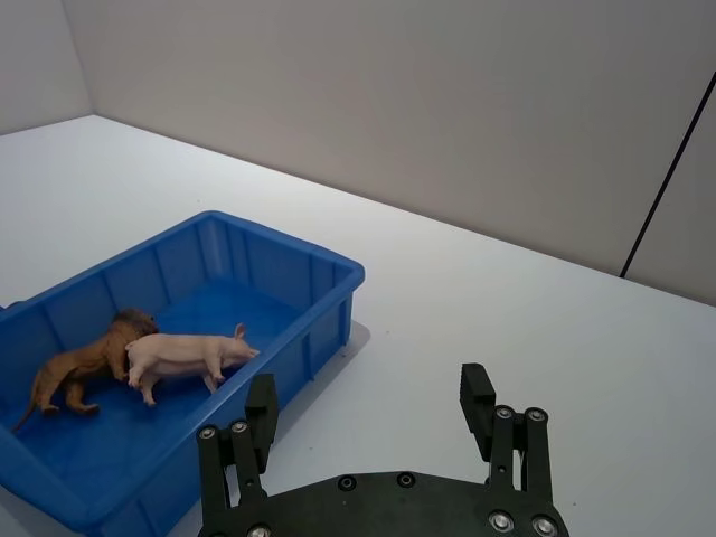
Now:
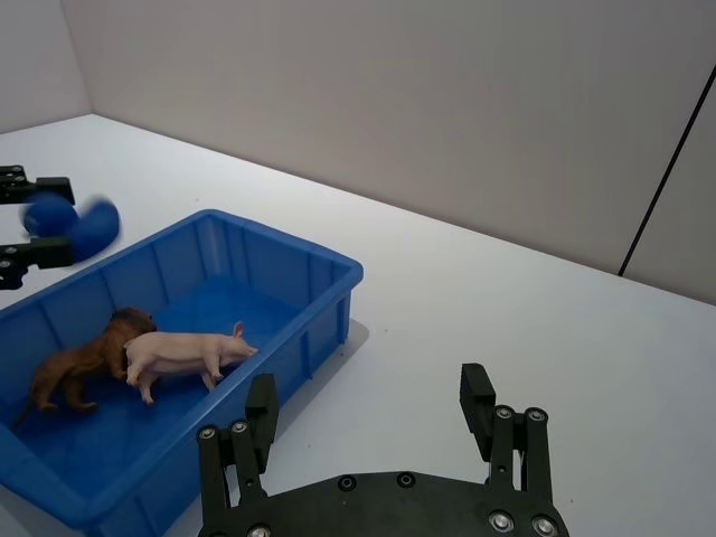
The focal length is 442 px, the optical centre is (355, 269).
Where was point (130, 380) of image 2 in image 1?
[132, 382]
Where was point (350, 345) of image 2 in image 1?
[352, 346]
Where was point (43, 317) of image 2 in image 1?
[44, 318]
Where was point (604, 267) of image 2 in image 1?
[606, 269]
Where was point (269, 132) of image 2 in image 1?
[269, 133]
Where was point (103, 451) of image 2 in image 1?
[105, 453]
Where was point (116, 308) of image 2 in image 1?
[118, 309]
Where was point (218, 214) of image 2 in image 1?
[220, 215]
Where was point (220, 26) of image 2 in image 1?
[221, 27]
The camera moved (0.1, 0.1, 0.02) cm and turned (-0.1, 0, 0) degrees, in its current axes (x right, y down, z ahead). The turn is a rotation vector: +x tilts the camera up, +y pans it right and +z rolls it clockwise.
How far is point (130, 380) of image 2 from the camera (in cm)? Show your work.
Same point in image 1: (132, 382)
Lens distortion: small
With the camera's turn undone = (132, 382) rotated by (0.1, 0, 0) degrees = (132, 381)
Parallax in x = 132 - 130 = 2 px, too small to triangulate
Depth ~ 29.8 cm
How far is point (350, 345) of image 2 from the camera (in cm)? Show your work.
Same point in image 1: (352, 346)
Lens distortion: small
With the camera's turn undone = (352, 346) rotated by (0.1, 0, 0) degrees = (352, 345)
Parallax in x = 352 - 350 = 2 px, too small to triangulate
Depth ~ 37.8 cm
